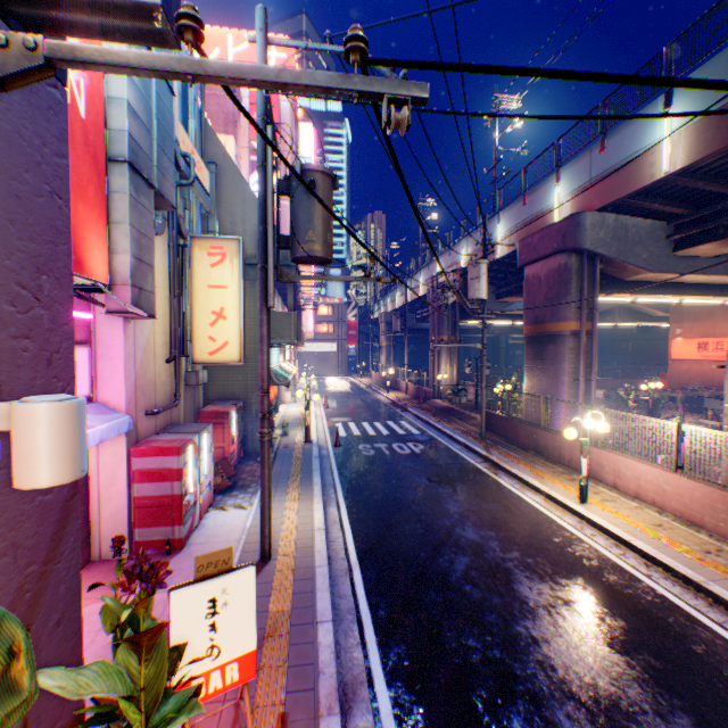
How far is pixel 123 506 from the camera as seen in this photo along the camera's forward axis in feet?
22.5

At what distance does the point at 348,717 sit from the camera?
13.4ft

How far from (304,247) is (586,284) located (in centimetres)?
1292

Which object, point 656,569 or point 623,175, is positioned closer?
point 656,569

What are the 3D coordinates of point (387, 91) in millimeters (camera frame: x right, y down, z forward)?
(132, -1541, 2059)

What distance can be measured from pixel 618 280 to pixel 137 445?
18.5 m

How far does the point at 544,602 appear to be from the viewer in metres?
6.00

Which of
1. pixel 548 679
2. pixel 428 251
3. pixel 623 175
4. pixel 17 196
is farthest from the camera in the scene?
pixel 428 251

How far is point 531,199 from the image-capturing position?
58.6 feet

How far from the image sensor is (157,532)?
7.06m

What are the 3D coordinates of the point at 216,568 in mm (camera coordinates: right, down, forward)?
(-1470, 2038, 3633)

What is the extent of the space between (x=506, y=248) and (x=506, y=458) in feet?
40.7

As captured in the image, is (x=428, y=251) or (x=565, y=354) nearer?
(x=565, y=354)

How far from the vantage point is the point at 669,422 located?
8664mm

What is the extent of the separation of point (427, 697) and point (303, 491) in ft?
20.6

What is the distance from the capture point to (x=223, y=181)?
13.3 m

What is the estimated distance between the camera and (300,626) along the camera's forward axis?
519 centimetres

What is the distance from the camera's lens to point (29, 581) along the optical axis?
2.07 m

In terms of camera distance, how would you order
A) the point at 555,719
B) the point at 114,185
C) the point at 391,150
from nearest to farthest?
the point at 391,150
the point at 555,719
the point at 114,185

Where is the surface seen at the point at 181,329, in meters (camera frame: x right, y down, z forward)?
(-4.84, -0.92, 9.66)

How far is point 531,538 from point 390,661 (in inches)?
182

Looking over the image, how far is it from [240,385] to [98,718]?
11.5 m

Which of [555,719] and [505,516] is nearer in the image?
[555,719]
